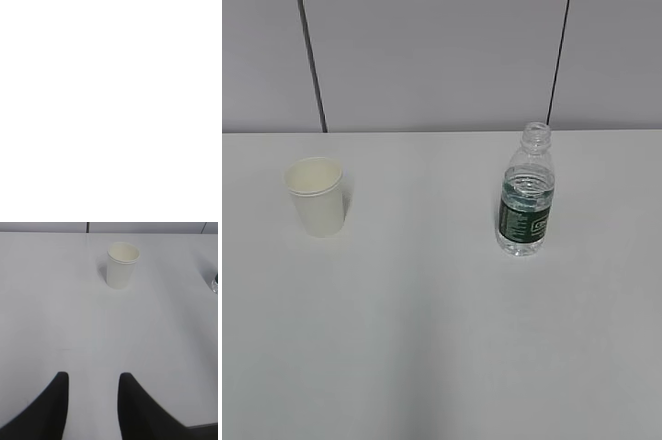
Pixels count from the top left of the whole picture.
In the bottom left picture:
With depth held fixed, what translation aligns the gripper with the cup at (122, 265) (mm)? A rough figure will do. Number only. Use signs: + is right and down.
+58, -19
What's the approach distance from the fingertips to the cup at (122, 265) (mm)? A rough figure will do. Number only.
370
